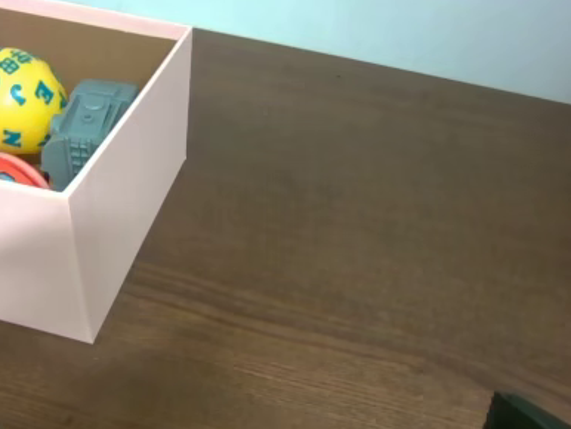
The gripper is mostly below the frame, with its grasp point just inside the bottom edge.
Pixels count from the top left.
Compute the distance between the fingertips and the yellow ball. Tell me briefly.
0.260 meters away.
